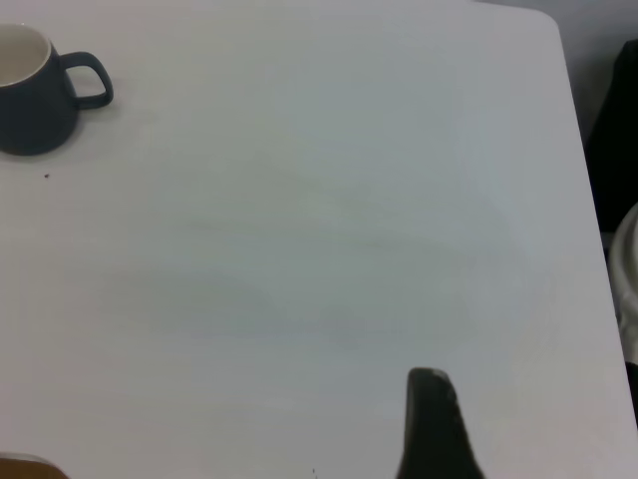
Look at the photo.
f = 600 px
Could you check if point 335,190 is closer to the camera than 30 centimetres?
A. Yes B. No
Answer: B
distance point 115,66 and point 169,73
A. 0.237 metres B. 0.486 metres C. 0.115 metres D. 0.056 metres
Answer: D
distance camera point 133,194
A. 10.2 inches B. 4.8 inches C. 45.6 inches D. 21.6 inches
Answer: D
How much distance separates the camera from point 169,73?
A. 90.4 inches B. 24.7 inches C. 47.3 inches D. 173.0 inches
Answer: B
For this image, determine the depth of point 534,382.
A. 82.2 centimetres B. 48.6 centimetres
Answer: B
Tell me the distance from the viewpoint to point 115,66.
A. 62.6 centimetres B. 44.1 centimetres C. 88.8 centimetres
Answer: A
